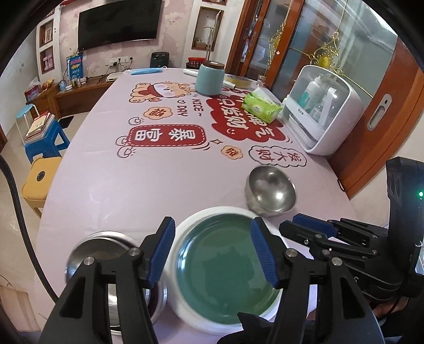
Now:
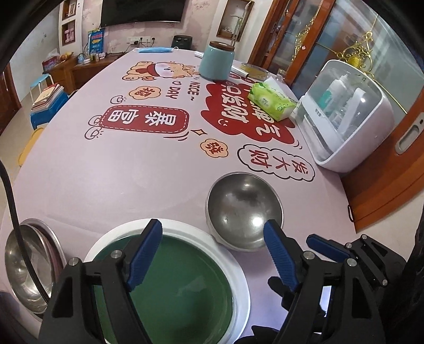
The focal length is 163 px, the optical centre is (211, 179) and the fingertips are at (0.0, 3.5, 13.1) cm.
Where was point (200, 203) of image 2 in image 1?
[239, 193]
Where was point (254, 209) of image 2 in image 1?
[276, 188]
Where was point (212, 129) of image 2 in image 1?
[225, 138]
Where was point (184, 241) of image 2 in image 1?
[243, 215]
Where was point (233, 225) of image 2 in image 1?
[267, 201]
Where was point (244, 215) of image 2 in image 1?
[271, 193]
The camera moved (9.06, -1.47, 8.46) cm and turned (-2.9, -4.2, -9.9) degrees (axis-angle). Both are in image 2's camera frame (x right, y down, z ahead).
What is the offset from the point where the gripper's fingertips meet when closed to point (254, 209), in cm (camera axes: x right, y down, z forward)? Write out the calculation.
In image 1: (276, 188)
Lens distortion: too large to triangulate
Estimated depth ≈ 22.4 cm
Right of the camera ≈ 6.1 cm
Down from the camera ≈ 4.3 cm
Offset = (right, down, depth) - fingertips = (6.1, 4.3, 22.4) - (0.0, 3.5, 13.1) = (6.1, 0.8, 9.3) cm
Between the fingers? no
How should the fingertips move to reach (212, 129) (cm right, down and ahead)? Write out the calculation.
In image 1: (225, 138)
Lens distortion: small
Without the rotation = (225, 138) rotated by (2.9, 4.2, 9.9) degrees = (245, 133)
Parallax in x = 245 - 212 = 33 px
Pixels from centre = 245 - 211 = 34 px
Depth = (focal length · move right - pixels from centre · move ahead) / parallax = (163 · 9.06 - 34 · 8.46) / 33 = (1476.78 - 287.64) / 33 = 1189.14 / 33 = 36.0 cm
Right of the camera ≈ 0.3 cm
Down from the camera ≈ -11.4 cm
Offset = (right, down, depth) - fingertips = (0.3, -11.4, 36.0) - (0.0, 3.5, 13.1) = (0.3, -14.9, 22.9) cm
Between the fingers? no
